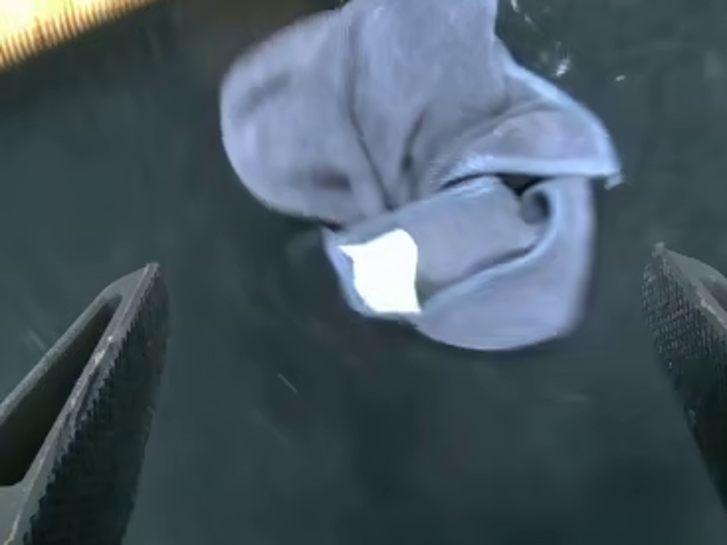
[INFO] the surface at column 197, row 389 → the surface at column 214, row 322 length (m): 0.029
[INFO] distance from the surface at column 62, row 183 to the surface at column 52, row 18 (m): 0.065
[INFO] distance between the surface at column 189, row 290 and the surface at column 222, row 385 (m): 0.042
